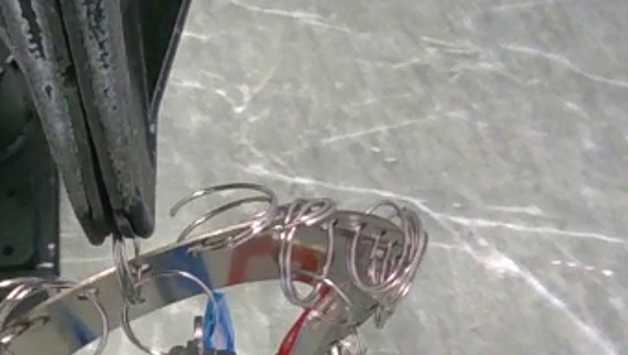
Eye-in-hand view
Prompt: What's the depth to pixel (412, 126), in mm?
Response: 537 mm.

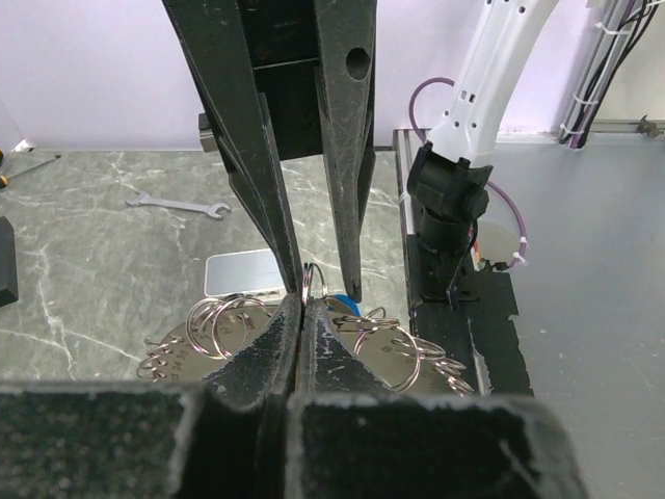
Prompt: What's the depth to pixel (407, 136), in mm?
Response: 804 mm.

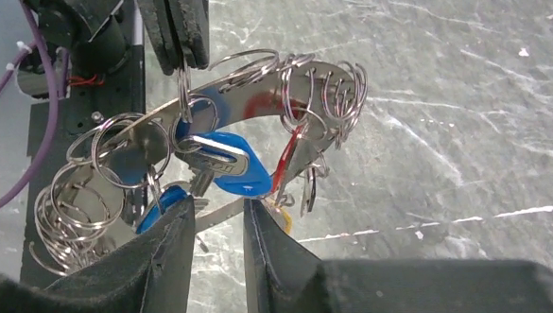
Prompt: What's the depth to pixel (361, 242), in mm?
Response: 392 mm.

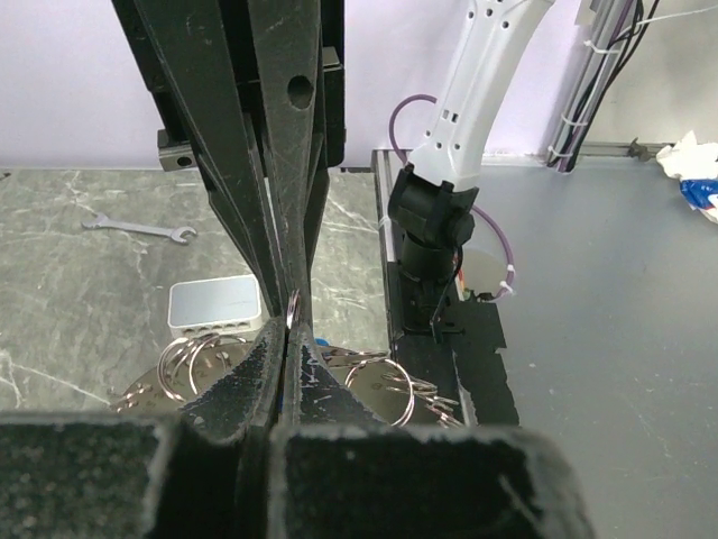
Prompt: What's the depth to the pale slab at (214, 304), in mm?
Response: 539 mm.

